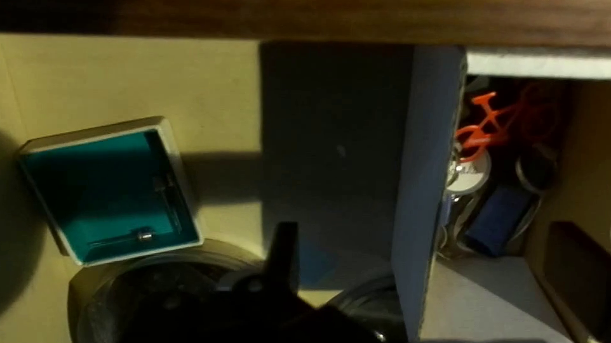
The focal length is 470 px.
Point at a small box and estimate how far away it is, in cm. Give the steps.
Location: (104, 171)
Endpoints: (43, 206), (185, 178)
Apparent size = sqrt((185 - 43)^2 + (206 - 178)^2) = 145 px
True size: about 7.4 cm
Distance = focal length * true size / apparent size = 470 * 7.4 / 145 = 24.0 cm
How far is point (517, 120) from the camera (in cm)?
22.9
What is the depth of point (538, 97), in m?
0.23
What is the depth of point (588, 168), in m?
0.23
